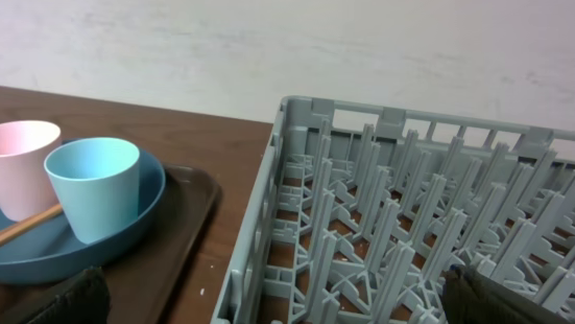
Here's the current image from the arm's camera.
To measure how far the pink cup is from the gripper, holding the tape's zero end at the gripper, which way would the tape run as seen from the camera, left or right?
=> Left.
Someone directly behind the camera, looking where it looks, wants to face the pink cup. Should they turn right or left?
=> Left.
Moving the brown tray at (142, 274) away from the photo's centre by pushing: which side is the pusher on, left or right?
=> Right.
